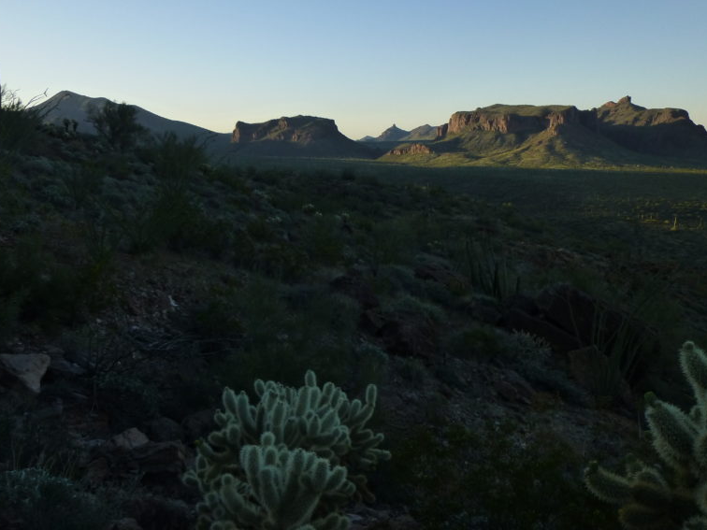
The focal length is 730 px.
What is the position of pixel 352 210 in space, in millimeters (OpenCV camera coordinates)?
(-59, -1915, 25646)

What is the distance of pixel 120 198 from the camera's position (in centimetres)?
1437

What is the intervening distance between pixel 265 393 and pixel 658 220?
39554mm

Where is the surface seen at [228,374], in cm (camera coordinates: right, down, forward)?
(-116, 102, 672)

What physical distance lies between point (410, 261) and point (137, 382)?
34.1ft

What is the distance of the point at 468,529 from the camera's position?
13.1ft

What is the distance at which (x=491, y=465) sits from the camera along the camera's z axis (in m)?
5.04

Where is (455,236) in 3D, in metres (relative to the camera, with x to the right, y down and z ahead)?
(3.14, -0.90, 22.58)

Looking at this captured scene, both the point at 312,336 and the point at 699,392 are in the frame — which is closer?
the point at 699,392

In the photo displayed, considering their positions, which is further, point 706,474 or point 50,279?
point 50,279

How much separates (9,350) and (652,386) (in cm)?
878

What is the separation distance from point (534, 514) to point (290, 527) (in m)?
1.42

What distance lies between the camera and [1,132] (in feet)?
46.7

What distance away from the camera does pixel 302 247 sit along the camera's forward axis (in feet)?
47.7

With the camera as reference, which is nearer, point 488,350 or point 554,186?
point 488,350

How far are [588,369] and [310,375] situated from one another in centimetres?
685

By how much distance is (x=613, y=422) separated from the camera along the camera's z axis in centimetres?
900

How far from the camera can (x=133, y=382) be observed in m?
6.25

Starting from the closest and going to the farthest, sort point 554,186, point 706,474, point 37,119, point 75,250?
point 706,474, point 75,250, point 37,119, point 554,186

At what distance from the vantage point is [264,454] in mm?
3548

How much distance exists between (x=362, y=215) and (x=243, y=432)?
20.6 m

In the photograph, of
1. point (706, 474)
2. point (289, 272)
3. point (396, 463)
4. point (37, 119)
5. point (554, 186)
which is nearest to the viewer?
point (706, 474)

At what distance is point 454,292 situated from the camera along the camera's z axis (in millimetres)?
13588
